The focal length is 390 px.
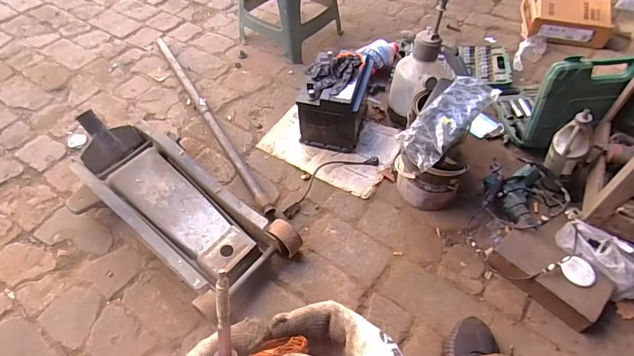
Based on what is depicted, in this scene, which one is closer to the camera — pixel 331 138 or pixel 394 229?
pixel 394 229

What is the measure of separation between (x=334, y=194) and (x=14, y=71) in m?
1.25

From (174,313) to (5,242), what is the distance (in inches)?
19.25

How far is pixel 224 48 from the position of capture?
1418 millimetres

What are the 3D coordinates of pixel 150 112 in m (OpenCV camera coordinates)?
(-0.530, -0.207, 1.231)

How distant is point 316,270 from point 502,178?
50.8 cm

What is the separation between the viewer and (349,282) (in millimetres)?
878

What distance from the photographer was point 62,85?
1325 mm

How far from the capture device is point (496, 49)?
1.28 metres

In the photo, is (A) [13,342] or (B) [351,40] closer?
(A) [13,342]

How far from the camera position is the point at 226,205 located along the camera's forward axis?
91.9 centimetres

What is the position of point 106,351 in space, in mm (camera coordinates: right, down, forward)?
(-434, 358, 799)

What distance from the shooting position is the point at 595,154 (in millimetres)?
909

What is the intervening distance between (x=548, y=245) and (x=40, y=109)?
151.3 centimetres

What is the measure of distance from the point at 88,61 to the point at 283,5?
0.75 metres

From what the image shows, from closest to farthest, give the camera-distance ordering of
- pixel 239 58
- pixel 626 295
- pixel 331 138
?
pixel 626 295
pixel 331 138
pixel 239 58

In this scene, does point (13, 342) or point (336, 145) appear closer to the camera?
point (13, 342)

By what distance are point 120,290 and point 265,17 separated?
111.8cm

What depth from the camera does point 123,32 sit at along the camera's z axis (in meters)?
1.50

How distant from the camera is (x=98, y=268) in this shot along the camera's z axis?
91.9 centimetres

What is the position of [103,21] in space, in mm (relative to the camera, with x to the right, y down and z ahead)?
(-852, -623, 1548)

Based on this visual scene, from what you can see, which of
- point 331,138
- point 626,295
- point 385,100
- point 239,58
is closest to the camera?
point 626,295

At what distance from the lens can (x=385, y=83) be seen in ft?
4.12
